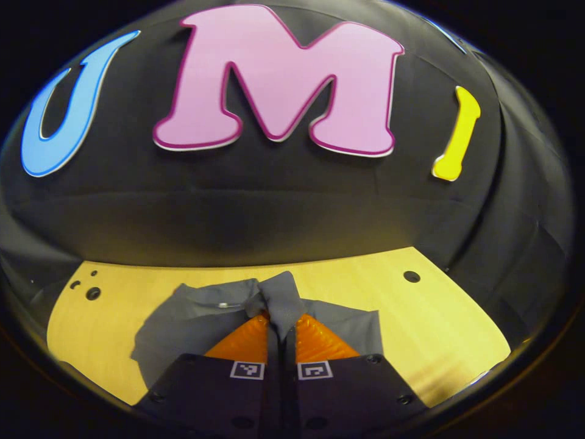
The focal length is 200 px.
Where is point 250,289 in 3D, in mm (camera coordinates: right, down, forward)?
(-88, 168, 384)

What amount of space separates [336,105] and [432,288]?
0.54 m

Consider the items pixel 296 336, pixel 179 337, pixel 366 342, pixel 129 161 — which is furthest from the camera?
pixel 366 342

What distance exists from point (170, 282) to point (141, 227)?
0.17 meters

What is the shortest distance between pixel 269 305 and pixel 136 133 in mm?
289

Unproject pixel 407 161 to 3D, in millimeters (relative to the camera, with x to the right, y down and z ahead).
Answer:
(220, -125, 312)

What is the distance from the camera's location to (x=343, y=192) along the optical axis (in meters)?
0.33

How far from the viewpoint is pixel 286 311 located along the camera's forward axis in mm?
125

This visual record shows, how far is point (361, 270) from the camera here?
0.47m

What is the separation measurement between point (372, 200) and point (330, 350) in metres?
0.33

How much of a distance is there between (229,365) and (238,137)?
0.865 feet

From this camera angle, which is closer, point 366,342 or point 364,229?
point 366,342

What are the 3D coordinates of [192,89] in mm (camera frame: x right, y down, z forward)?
(-122, -187, 168)

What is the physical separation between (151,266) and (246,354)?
468 millimetres

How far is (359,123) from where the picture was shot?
0.25 meters

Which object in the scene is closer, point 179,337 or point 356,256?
point 179,337

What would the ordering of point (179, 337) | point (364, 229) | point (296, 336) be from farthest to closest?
point (364, 229) → point (179, 337) → point (296, 336)

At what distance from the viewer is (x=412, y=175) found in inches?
13.23

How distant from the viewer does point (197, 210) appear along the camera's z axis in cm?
28.9

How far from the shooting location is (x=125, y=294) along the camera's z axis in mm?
291

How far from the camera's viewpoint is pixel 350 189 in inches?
13.00

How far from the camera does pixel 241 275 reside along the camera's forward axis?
1.390 ft

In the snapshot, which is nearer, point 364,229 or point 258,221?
point 258,221
